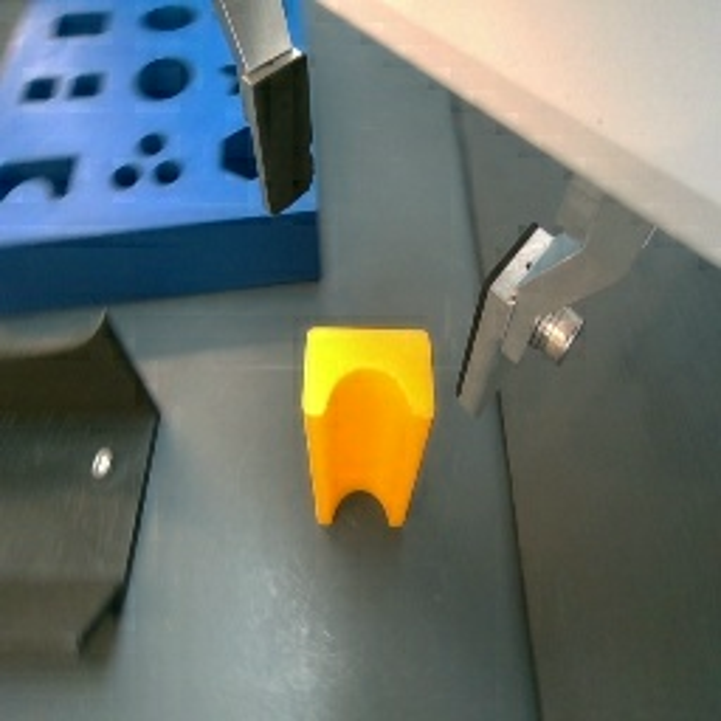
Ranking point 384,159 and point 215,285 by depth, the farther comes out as point 384,159.
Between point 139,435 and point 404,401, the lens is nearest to point 404,401.
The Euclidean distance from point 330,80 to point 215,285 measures 0.207 metres.
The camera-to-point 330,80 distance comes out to 0.412 metres.
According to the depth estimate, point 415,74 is 0.418 metres from the camera.
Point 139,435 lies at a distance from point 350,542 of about 0.131 metres.
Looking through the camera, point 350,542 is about 0.237 metres away.
